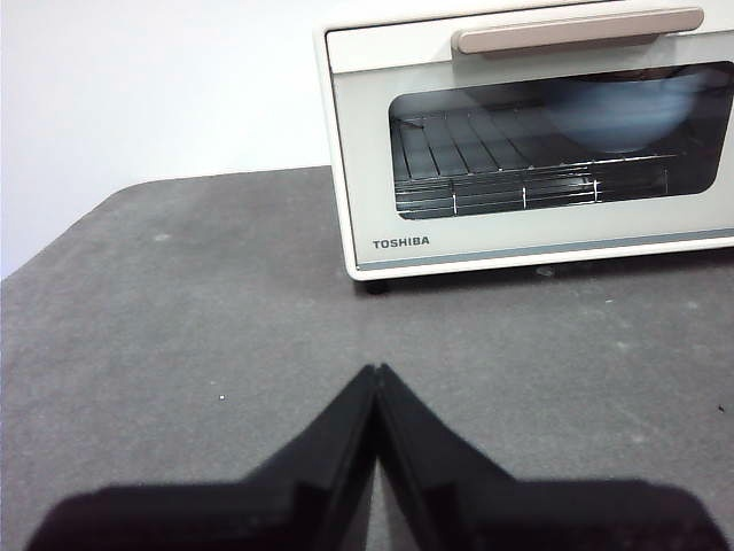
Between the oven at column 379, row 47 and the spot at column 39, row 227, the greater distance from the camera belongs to the spot at column 39, row 227.
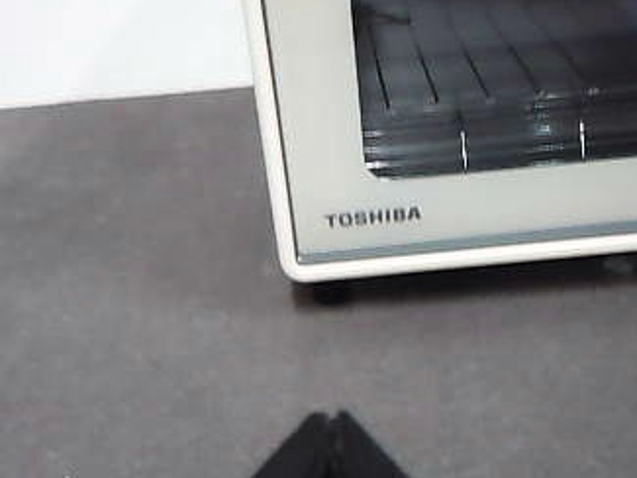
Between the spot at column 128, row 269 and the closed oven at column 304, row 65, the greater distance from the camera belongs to the spot at column 128, row 269.
